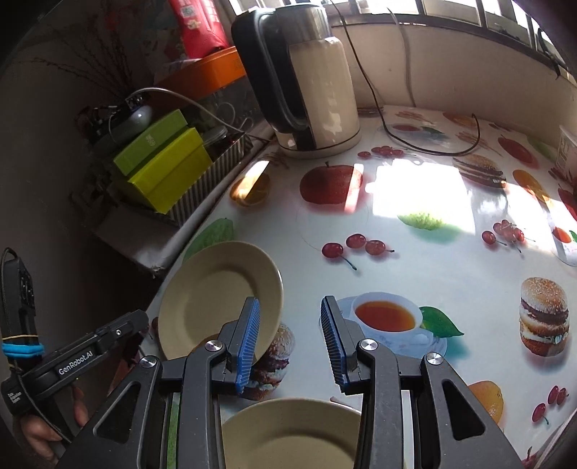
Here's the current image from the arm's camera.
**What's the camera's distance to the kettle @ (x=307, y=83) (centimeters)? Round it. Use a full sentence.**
From the viewpoint of this photo, the kettle @ (x=307, y=83) is 22 centimeters away.

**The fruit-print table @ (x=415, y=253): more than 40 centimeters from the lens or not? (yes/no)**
no

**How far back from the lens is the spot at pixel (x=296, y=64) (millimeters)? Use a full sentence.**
The depth of the spot at pixel (x=296, y=64) is 201 millimeters.

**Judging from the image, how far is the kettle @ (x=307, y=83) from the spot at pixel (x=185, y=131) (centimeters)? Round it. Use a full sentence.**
The 3D distance between the kettle @ (x=307, y=83) and the spot at pixel (x=185, y=131) comes to 23 centimeters.

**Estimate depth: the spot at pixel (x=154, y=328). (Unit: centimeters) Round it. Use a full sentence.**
Looking through the camera, the spot at pixel (x=154, y=328) is about 22 centimeters away.

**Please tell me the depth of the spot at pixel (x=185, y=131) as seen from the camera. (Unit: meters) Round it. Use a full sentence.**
Relative to the camera, the spot at pixel (x=185, y=131) sits at a depth of 0.33 meters.

